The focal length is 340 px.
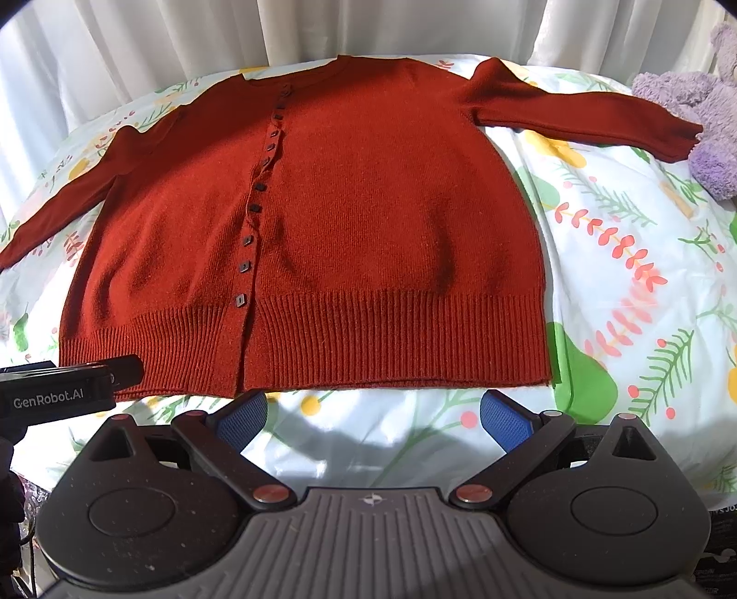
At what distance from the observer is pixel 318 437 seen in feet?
0.627

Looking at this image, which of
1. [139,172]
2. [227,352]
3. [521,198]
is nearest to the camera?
[227,352]

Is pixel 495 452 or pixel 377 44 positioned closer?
pixel 495 452

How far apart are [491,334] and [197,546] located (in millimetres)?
200

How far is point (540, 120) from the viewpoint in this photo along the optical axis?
11.66 inches

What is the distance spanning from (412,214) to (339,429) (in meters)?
0.166

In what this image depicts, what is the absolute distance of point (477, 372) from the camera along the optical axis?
0.655 feet

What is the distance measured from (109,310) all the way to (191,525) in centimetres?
29.2

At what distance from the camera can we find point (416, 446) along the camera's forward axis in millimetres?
185

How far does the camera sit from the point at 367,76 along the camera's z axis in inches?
14.84

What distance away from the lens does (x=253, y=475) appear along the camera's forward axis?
0.062m

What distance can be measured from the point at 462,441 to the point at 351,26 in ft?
1.950

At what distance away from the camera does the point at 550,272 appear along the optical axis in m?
0.229

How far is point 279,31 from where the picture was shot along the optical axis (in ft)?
1.286

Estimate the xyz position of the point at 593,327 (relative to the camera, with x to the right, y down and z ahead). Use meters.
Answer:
(0.156, 0.010, 0.209)

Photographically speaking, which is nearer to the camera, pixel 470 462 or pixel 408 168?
pixel 470 462

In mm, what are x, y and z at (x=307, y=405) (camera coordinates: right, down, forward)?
(-41, 56, 201)

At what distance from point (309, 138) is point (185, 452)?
320 mm

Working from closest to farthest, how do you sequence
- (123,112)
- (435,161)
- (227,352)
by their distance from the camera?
(227,352) < (435,161) < (123,112)

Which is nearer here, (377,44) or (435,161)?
(435,161)

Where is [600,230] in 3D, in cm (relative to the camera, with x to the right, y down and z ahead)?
(19.2, -7.1, 24.2)

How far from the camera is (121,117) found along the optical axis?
435mm

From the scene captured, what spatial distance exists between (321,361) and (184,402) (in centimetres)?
10.2
